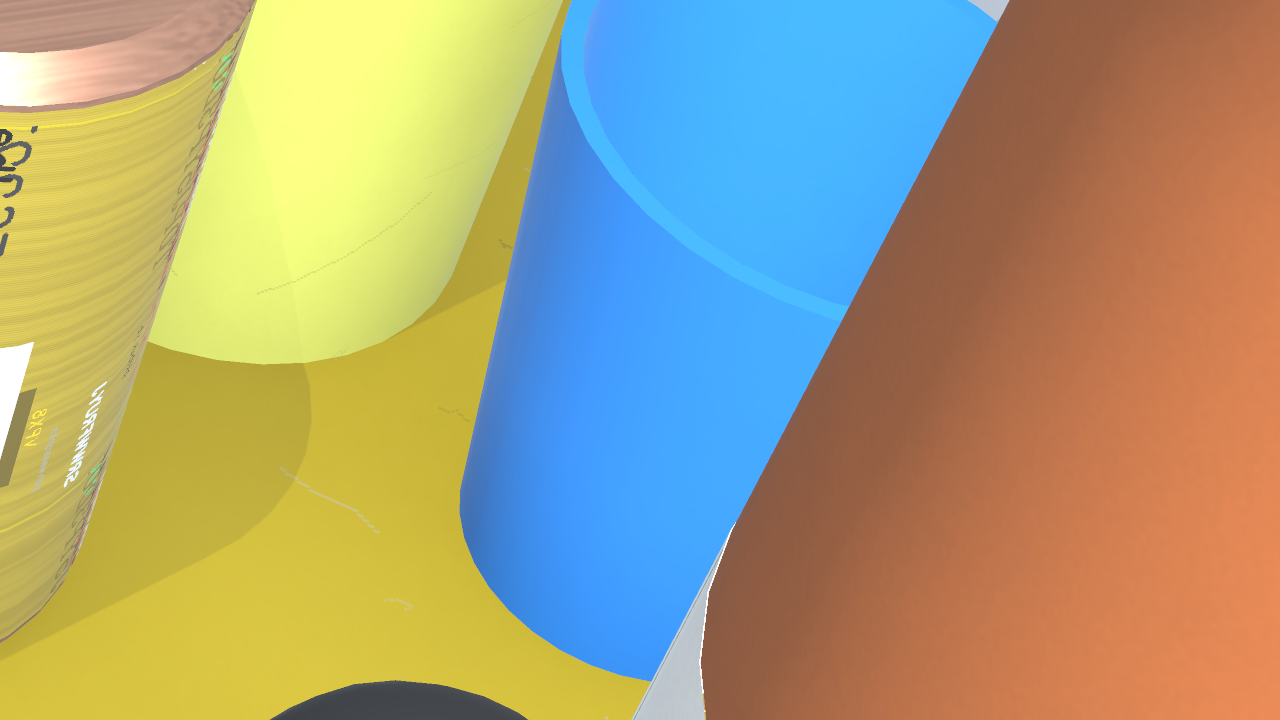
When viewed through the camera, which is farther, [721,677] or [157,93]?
[157,93]

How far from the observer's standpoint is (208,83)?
0.381 meters

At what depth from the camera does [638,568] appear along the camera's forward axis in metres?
0.456

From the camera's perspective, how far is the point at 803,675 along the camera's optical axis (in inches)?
9.79

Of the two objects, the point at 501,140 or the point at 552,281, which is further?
the point at 501,140

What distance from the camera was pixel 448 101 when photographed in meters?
0.468

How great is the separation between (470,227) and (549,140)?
0.267ft

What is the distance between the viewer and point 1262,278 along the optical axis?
20.1 cm

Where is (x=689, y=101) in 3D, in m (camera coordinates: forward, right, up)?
(0.474, 0.007, 0.036)

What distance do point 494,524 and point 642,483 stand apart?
0.036m

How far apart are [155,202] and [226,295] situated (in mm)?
95

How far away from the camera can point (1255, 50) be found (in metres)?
0.203

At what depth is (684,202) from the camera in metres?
0.487

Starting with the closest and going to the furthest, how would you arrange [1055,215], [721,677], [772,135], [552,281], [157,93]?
[1055,215] < [721,677] < [157,93] < [552,281] < [772,135]

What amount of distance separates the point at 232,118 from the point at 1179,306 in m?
0.270

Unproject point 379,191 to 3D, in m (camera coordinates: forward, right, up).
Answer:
(0.476, -0.037, 0.024)

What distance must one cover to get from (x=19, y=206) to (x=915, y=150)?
0.149m

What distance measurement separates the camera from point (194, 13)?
14.74 inches

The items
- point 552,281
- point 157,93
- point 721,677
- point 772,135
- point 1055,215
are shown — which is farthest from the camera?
point 772,135

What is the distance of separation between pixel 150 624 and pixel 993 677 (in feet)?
0.801

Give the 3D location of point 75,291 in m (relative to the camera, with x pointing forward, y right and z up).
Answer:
(0.389, -0.065, 0.008)

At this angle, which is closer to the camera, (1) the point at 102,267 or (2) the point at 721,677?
(2) the point at 721,677

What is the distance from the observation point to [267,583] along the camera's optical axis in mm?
467
